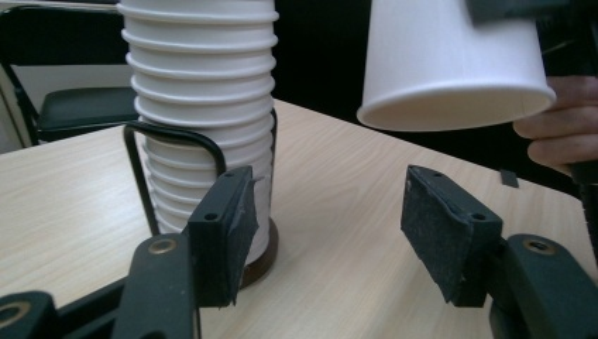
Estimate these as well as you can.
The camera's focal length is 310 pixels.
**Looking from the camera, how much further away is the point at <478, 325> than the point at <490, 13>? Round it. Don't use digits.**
Eleven centimetres

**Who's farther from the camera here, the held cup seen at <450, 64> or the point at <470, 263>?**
The held cup seen at <450, 64>

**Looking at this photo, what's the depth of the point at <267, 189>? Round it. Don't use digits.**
Twenty-three centimetres

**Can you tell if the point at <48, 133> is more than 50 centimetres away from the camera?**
Yes

